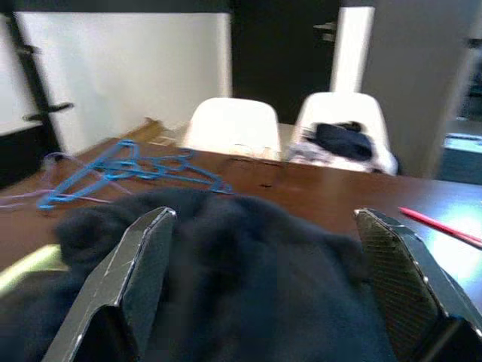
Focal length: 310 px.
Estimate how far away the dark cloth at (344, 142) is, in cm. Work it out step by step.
Real size: about 18.3 cm
Edge pixels: (315, 133), (371, 150)
Apparent size = sqrt((371 - 315)^2 + (150 - 133)^2) = 59 px
Distance = focal length * real size / apparent size = 310 * 18.3 / 59 = 96.2 cm
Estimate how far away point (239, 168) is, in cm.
73.1
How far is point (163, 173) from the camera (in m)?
0.709
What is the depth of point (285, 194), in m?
0.627
